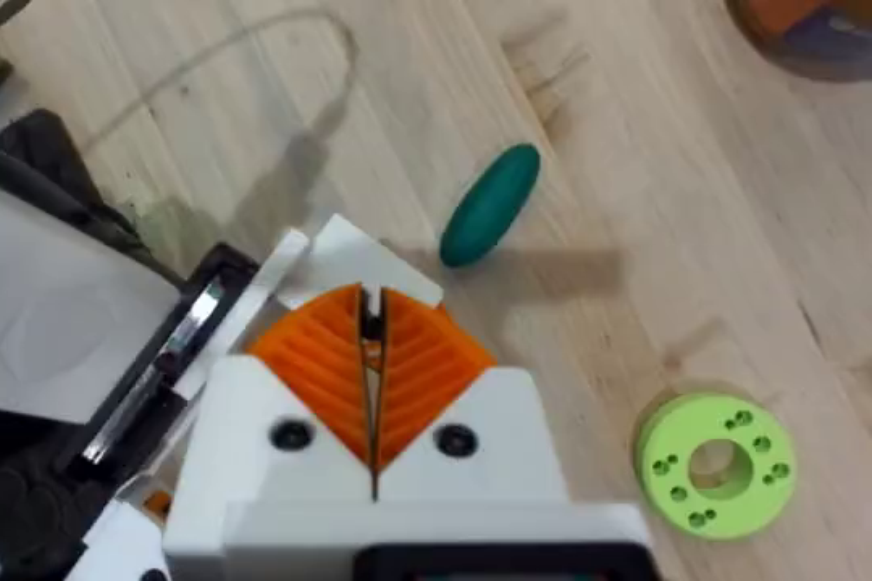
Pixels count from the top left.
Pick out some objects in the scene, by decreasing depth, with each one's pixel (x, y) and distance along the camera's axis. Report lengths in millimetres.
- green oval object: [491, 205]; 358 mm
- green oval object: [759, 480]; 354 mm

